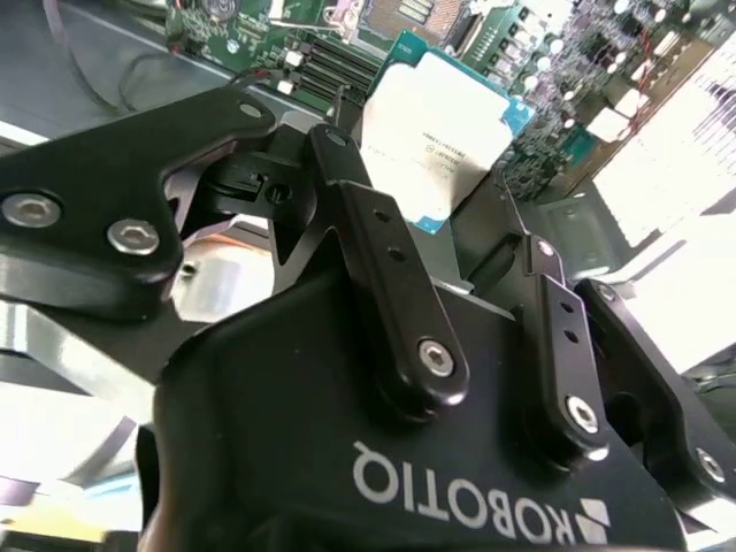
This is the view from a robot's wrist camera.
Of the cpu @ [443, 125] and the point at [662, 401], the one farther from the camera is the cpu @ [443, 125].
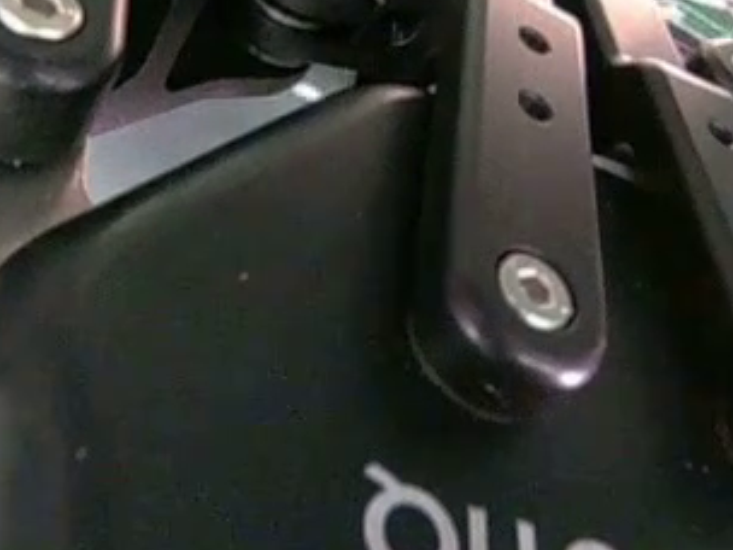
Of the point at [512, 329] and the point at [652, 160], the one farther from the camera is the point at [652, 160].
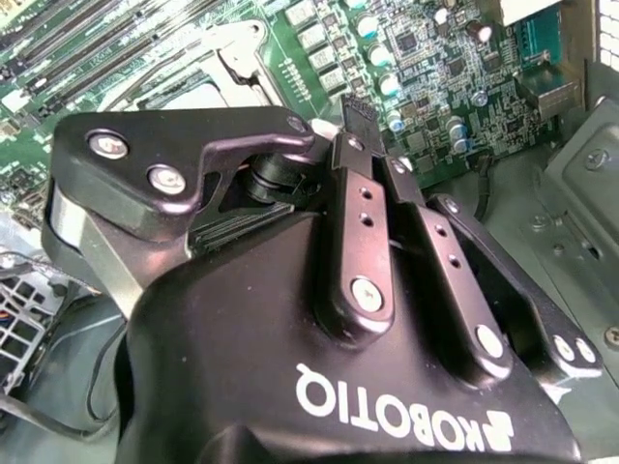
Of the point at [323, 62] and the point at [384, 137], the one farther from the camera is the point at [384, 137].
